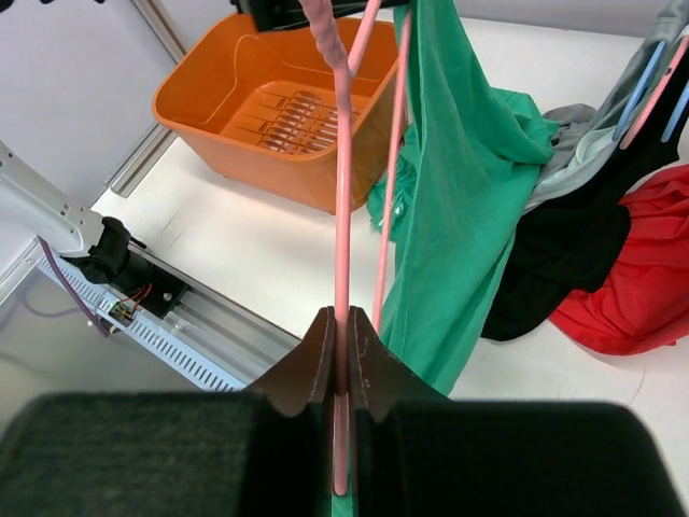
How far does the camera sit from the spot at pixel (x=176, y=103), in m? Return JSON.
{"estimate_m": 0.713}
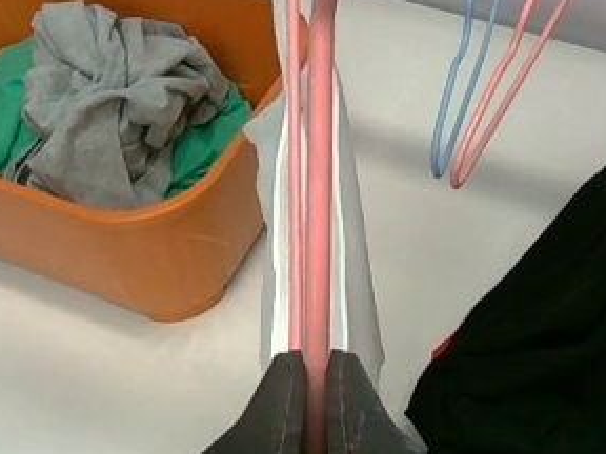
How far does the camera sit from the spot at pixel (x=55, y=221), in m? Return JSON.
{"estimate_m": 0.599}
